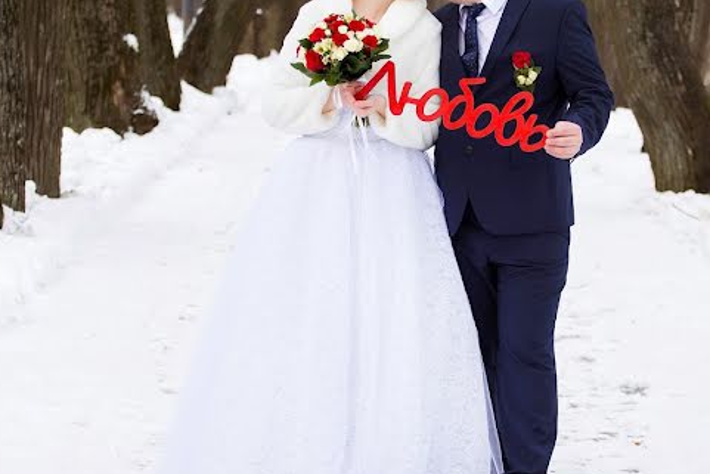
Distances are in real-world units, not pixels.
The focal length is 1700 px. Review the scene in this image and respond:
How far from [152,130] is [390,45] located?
12825mm

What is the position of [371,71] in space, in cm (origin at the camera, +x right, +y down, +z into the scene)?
(6, -57, 581)

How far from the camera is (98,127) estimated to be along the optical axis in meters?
17.6

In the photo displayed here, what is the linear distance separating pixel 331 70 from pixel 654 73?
9173mm

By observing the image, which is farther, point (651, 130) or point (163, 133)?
point (163, 133)

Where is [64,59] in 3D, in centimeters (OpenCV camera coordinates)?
(-220, -134, 1294)

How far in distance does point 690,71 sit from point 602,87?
355 inches

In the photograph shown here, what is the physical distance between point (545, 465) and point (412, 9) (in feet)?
5.37

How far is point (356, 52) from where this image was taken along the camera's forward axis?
5.65 meters

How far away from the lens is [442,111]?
578cm

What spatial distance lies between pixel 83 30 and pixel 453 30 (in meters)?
11.8

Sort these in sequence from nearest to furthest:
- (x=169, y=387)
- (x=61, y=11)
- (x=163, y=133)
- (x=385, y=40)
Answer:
1. (x=385, y=40)
2. (x=169, y=387)
3. (x=61, y=11)
4. (x=163, y=133)

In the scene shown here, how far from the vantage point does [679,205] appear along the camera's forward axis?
45.0 feet

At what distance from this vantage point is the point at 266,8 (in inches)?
1095

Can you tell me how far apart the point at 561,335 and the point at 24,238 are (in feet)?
12.5

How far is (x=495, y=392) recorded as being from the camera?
19.7ft

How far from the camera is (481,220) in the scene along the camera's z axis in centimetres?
584

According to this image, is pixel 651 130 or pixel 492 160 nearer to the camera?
pixel 492 160

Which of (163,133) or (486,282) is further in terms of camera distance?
(163,133)

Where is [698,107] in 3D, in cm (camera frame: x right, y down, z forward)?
(294, -111, 1441)

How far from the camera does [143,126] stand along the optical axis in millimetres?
18347

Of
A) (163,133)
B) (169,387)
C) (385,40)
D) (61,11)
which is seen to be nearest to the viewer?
(385,40)

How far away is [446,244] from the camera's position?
594cm
